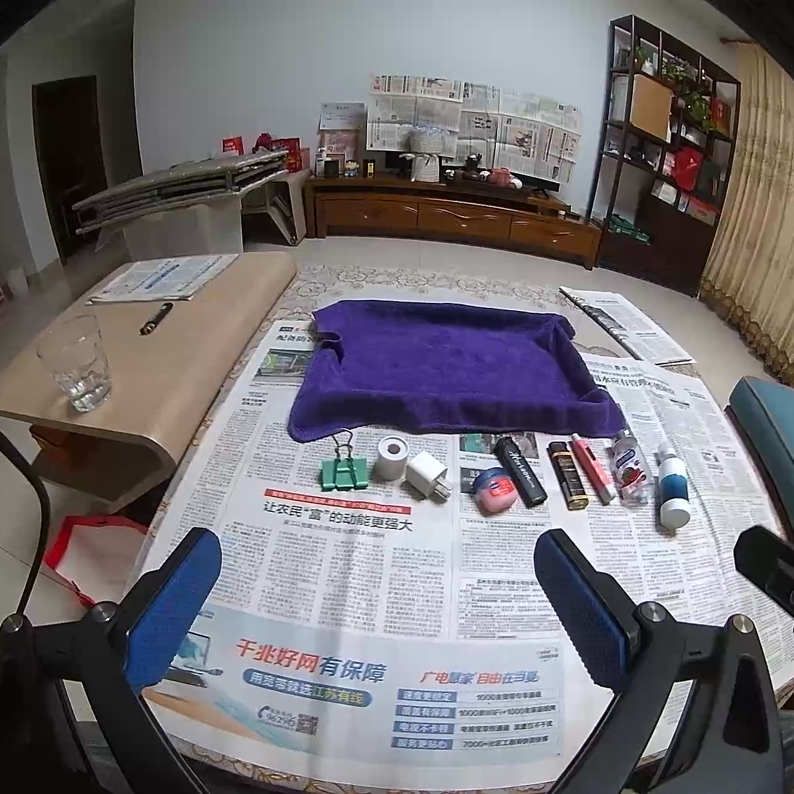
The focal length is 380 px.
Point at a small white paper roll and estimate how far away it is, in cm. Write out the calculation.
Location: (392, 451)
Endpoints: (388, 480), (395, 437)
Apparent span = √((395 − 388)² + (480 − 437)²) = 44 px
Real span ≈ 4.0 cm
Depth = focal length × real span / apparent span = 380 × 4.0 / 44 = 34.5 cm
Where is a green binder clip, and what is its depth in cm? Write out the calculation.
Location: (341, 473)
Endpoints: (321, 462), (365, 458)
Apparent span = √((365 − 321)² + (462 − 458)²) = 44 px
Real span ≈ 4.1 cm
Depth = focal length × real span / apparent span = 380 × 4.1 / 44 = 35.4 cm
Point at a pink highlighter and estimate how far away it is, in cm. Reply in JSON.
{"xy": [592, 467], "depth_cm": 34.6}
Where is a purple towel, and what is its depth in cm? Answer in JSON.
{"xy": [416, 367], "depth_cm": 46.4}
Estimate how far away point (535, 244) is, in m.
1.967
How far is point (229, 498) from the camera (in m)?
0.326
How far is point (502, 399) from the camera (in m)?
0.377
